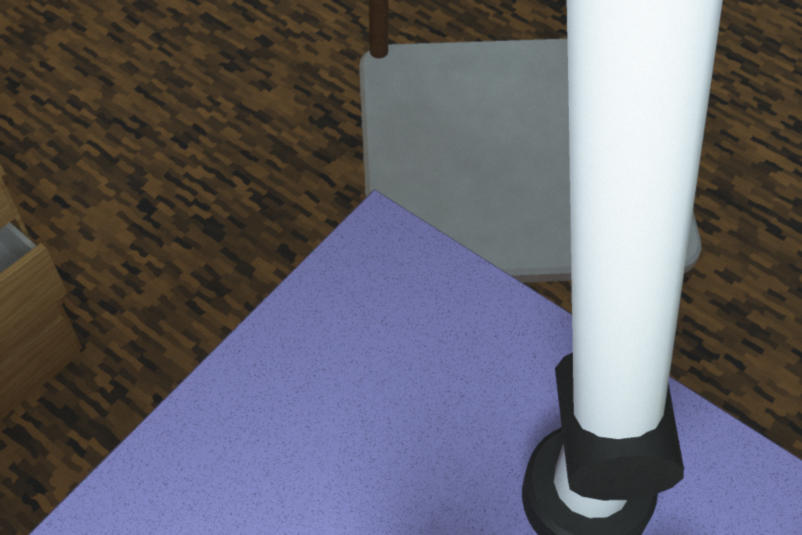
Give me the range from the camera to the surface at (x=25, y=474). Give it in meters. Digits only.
1.7
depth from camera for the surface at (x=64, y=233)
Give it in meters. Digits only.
2.0
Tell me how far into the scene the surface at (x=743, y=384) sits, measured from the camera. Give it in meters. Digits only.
1.8
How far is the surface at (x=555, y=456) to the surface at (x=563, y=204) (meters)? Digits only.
0.7
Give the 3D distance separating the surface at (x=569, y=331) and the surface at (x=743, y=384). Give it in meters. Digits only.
1.1
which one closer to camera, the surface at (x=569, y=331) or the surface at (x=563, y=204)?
surface at (x=569, y=331)
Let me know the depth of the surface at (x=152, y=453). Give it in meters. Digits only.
0.8
